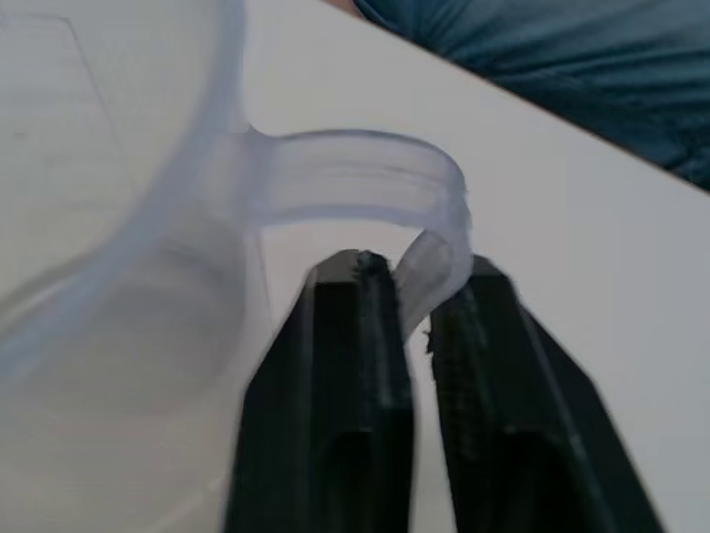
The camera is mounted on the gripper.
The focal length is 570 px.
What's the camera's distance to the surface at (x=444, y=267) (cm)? 7.3 centimeters.
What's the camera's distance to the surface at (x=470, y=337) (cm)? 6.6 centimeters.
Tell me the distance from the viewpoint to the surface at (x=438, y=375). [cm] 7.4 centimeters.
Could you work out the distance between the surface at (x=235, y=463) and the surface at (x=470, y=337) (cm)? 3.0 centimeters.
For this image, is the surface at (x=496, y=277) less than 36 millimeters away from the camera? No.
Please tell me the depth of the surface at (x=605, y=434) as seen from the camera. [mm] 65 millimeters.
